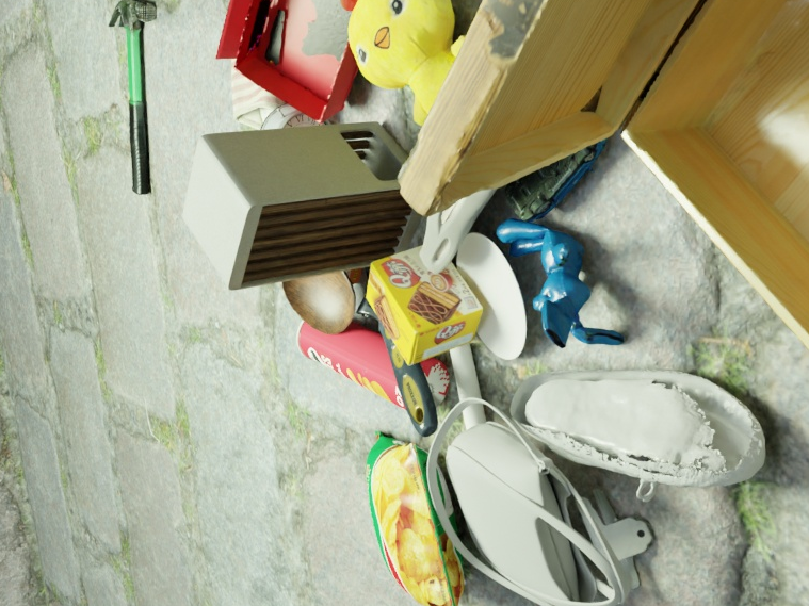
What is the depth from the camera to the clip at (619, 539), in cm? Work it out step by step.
Opposite edges: (593, 490), (640, 585)
True size across the line of sight: about 10.0 cm
Apparent size = sqrt((640 - 593)^2 + (585 - 490)^2) = 106 px
Focal length: about 980 px
Distance = focal length * true size / apparent size = 980 * 10.0 / 106 = 92.5 cm
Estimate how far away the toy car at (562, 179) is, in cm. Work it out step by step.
Opposite edges: (504, 191), (608, 140)
True size across the line of sight: about 10.5 cm
Apparent size = sqrt((608 - 504)^2 + (191 - 140)^2) = 116 px
Distance = focal length * true size / apparent size = 980 * 10.5 / 116 = 88.7 cm
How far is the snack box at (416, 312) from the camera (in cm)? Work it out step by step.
Opposite edges: (403, 250), (443, 353)
True size across the line of sight: about 11.7 cm
Apparent size = sqrt((443 - 403)^2 + (353 - 250)^2) = 110 px
Distance = focal length * true size / apparent size = 980 * 11.7 / 110 = 104.2 cm
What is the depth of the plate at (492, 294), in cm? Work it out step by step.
Opposite edges: (474, 232), (512, 360)
True size across the line of sight: about 13.5 cm
Apparent size = sqrt((512 - 474)^2 + (360 - 232)^2) = 134 px
Distance = focal length * true size / apparent size = 980 * 13.5 / 134 = 98.7 cm
